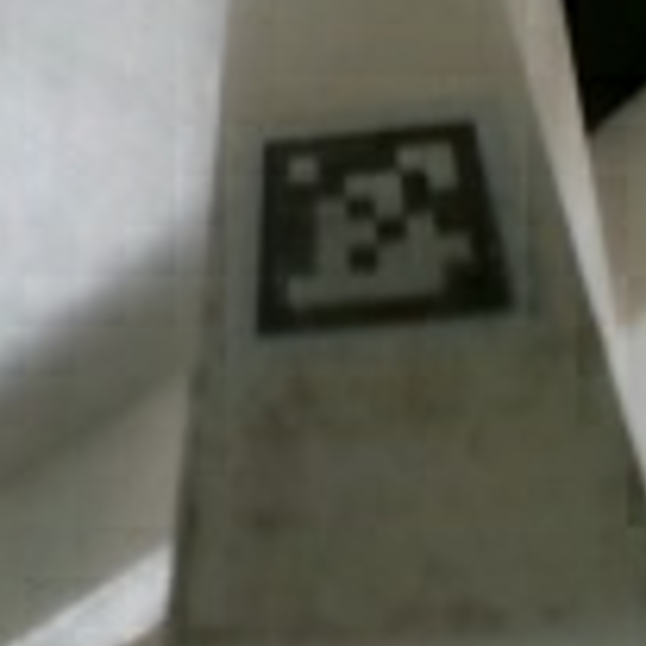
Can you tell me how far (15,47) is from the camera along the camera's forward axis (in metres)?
0.137

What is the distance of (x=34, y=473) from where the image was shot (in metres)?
0.148

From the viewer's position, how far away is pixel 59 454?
148mm

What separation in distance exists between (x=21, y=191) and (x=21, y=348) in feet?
0.045

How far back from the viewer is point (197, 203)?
0.470 feet

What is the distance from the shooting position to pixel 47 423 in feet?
0.486

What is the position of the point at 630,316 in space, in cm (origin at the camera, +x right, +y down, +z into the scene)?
(3.8, 0.0, 12.4)

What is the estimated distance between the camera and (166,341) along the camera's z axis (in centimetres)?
14.8

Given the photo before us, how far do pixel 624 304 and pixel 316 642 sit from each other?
0.252 feet

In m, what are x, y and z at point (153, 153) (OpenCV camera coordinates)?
(-0.024, -0.014, 0.141)

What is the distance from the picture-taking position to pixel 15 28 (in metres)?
0.136

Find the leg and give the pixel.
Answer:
(391,247)

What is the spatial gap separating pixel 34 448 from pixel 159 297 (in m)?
0.022

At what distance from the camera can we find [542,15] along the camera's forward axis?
10.9 cm
